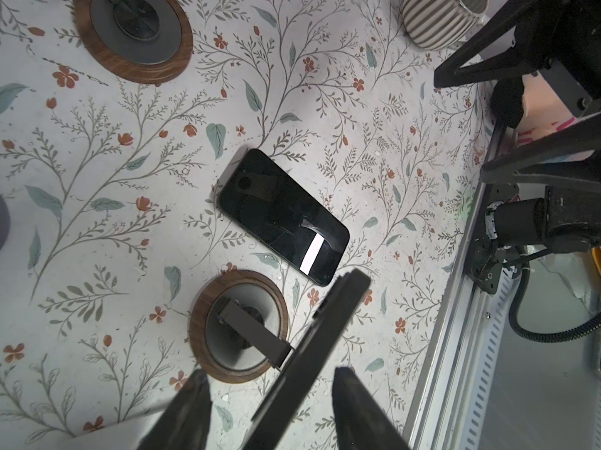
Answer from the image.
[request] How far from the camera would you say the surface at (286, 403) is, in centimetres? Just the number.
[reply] 8.5
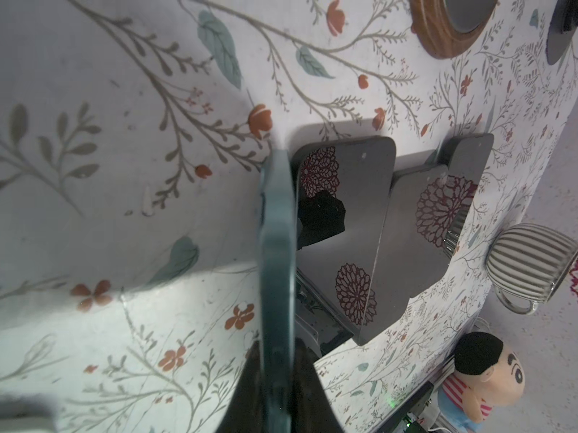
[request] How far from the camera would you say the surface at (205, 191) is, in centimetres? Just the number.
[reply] 9.6
